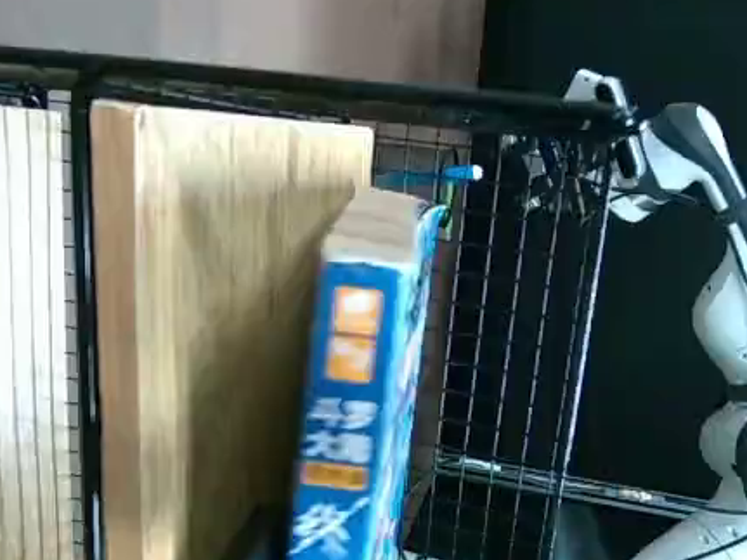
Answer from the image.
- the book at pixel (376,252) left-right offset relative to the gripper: Left: 0.6 cm.
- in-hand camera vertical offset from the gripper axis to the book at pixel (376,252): Up: 6.6 cm.
